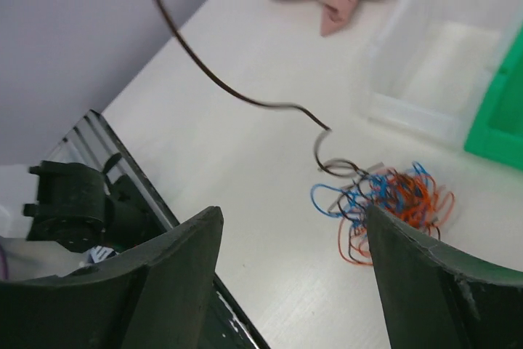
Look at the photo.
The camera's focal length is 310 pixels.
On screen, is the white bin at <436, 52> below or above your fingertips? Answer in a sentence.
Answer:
The white bin at <436, 52> appears above the fingertips in the 2D image.
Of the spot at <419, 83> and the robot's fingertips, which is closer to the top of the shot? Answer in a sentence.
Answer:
The spot at <419, 83> is closer to the top edge than the robot's fingertips.
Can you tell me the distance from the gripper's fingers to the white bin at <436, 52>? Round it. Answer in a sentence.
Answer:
I estimate 13 inches.
